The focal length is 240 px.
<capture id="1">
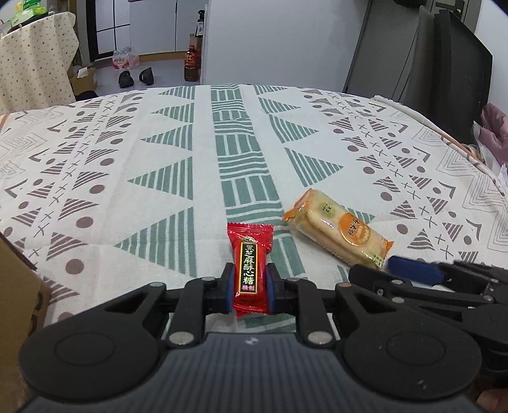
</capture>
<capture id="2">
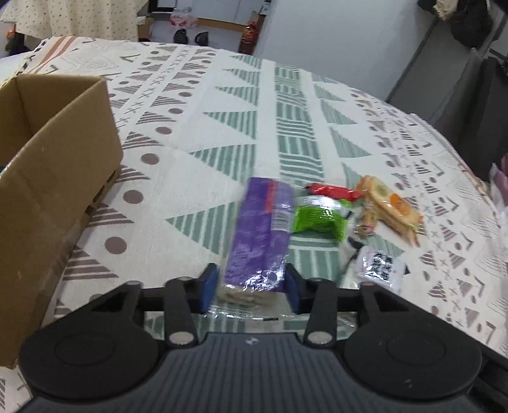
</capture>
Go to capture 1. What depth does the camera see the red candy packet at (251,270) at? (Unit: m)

0.145

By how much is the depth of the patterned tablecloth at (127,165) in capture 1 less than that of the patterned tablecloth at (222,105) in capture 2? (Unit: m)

0.060

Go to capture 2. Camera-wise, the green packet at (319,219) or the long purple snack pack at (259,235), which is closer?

long purple snack pack

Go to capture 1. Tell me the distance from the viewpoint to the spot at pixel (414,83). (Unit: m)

0.452

